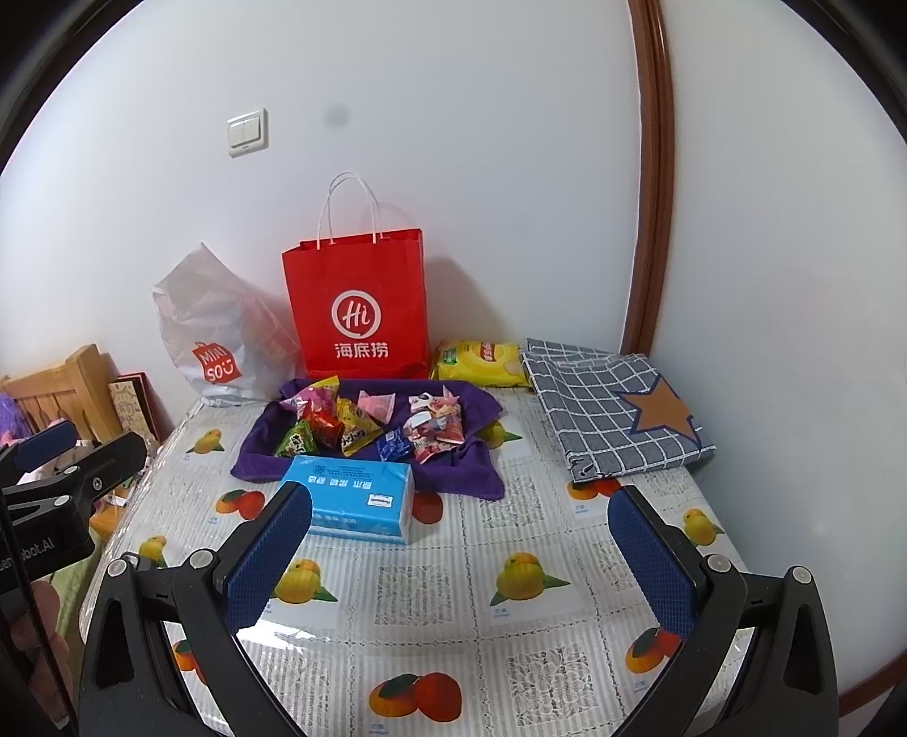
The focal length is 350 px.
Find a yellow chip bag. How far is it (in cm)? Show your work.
Pixel: (360, 428)
Edge pixels: (336, 409), (365, 445)
Size in the image = sqrt((365 - 336)**2 + (445 - 409)**2) = 46 px
Actual size ~ 6.7 cm
Depth = focal length * actual size / size in the image = 350 * 6.7 / 46 = 51.0 cm
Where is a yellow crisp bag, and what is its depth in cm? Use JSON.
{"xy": [486, 364], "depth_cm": 62.6}
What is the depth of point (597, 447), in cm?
45.9
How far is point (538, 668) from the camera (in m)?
0.238
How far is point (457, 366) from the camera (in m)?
0.618
